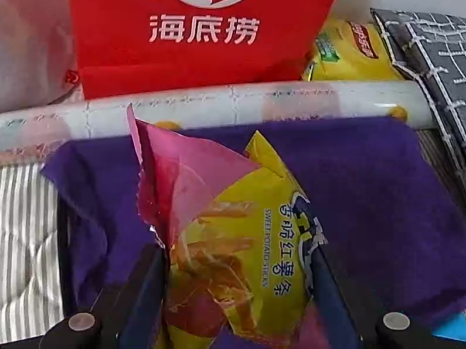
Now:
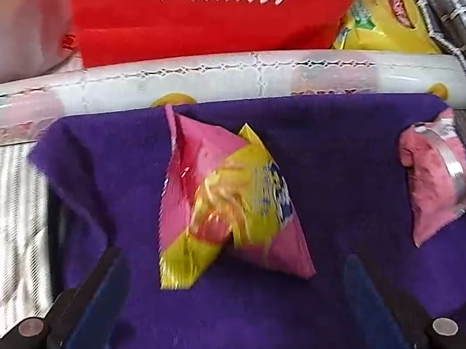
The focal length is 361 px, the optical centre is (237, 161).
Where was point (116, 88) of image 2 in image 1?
[115, 116]
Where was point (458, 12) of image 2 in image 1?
[415, 41]
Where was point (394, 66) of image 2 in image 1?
[355, 93]
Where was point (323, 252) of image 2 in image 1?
hidden
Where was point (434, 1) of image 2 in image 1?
[395, 32]
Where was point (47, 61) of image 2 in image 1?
[53, 92]
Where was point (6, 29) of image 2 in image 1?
[20, 64]
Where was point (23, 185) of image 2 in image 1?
[34, 198]
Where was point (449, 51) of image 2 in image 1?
[410, 77]
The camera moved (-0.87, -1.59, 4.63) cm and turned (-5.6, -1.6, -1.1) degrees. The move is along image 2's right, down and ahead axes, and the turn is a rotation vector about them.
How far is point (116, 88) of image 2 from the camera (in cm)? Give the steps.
Match in image 1: (115, 116)
Lens distortion: too large to triangulate
Depth by eye: about 22.7 cm
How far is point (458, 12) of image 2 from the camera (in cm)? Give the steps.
Match in image 1: (415, 41)
Lens distortion: too large to triangulate
Depth by eye: about 28.9 cm
